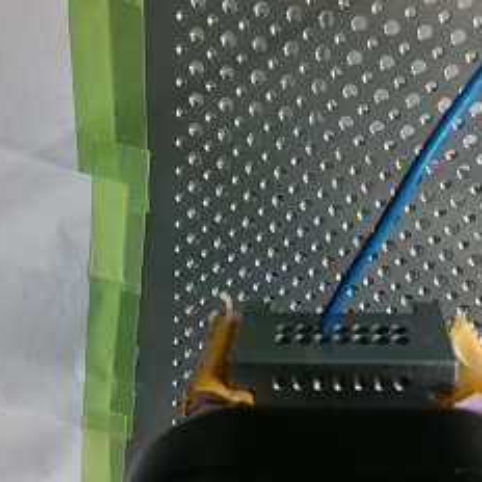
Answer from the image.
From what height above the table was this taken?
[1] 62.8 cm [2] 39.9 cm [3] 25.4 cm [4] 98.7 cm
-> [2] 39.9 cm
